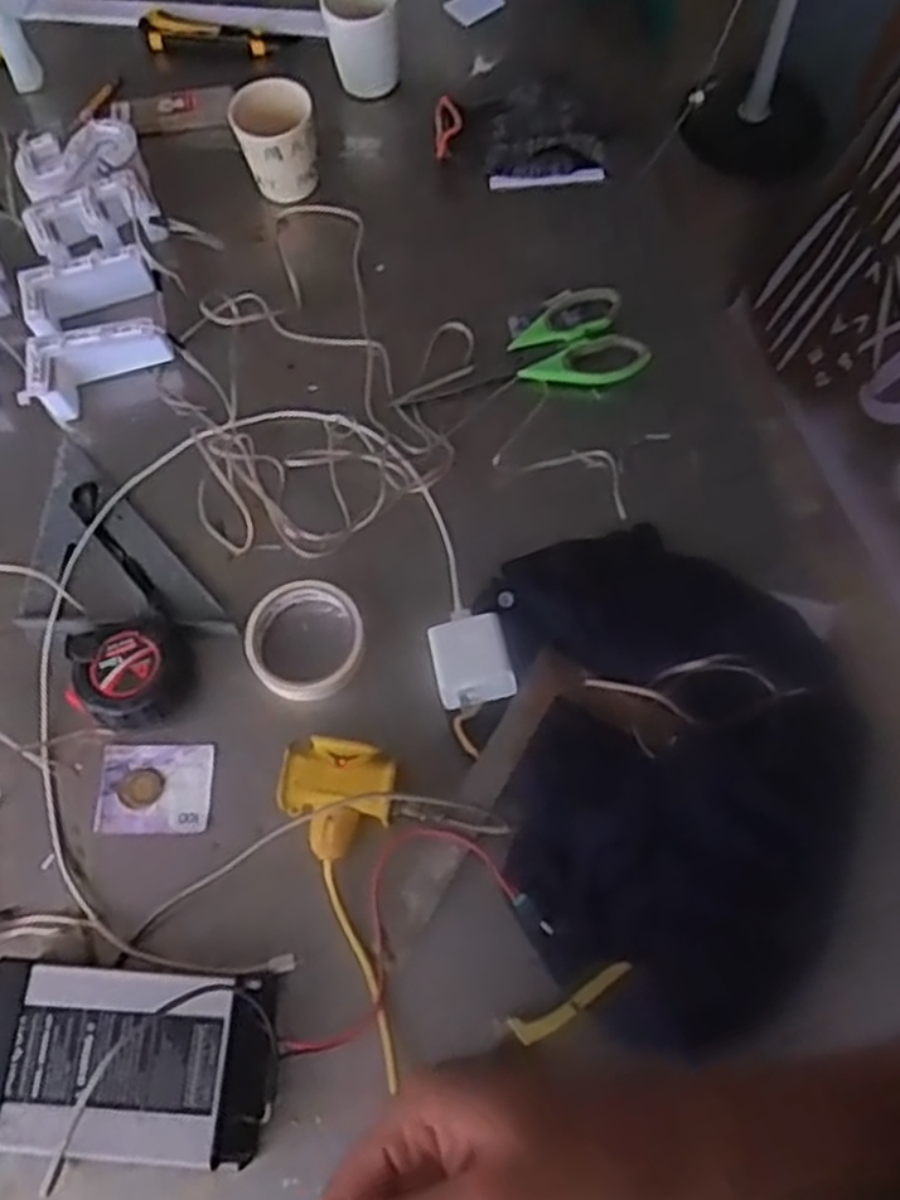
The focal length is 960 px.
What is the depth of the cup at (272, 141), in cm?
89.2
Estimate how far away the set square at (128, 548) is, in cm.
78.5
